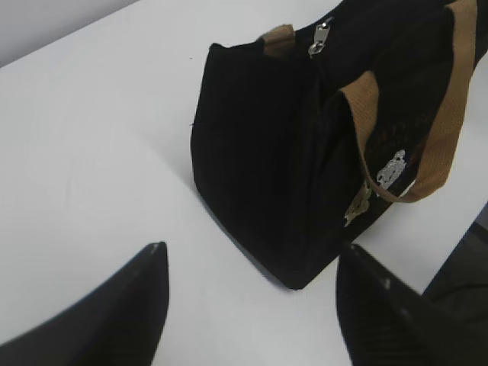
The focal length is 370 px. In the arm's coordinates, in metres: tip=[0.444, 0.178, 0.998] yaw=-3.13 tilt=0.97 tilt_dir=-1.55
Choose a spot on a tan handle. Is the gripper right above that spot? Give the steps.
Tan handle: pixel (446, 114)
Where the gripper would land: (250, 363)
Gap right in the image ~ 0.128 m
Gap up in the image ~ 0.133 m
Image right, in the arm's axes = (cos(yaw), sin(yaw)) = (cos(-3.13), sin(-3.13)) = (-1.000, -0.012)
Image up, in the arm's axes = (-sin(yaw), cos(yaw)) = (0.012, -1.000)
Move = gap right * image right + gap up * image up = 0.128 * (-1.000, -0.012) + 0.133 * (0.012, -1.000) = (-0.126, -0.135) m
Target = tip + move = (0.444, 0.178) + (-0.126, -0.135) = (0.318, 0.043) m
Length of the move = sqrt((-0.126)**2 + (-0.135)**2) = 0.185 m
Lined up (within 0.02 m)? 0.185 >= 0.02, so no
